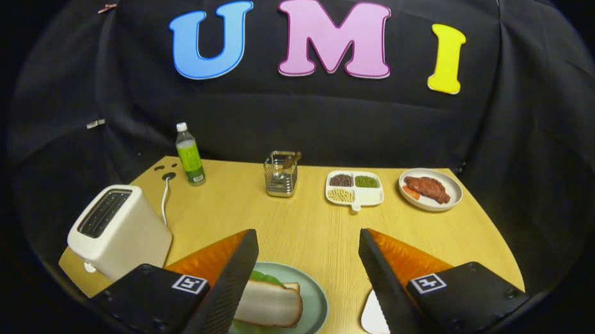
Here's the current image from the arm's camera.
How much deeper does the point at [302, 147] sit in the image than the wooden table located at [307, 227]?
26.6 cm
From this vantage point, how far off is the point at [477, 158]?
67.3 cm
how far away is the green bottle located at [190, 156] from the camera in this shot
55.7 cm
